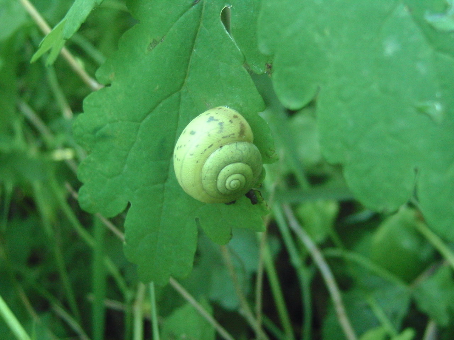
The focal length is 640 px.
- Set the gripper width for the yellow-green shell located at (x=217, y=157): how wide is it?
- 1.7 centimetres
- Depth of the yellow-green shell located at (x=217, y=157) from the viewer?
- 11.7 centimetres
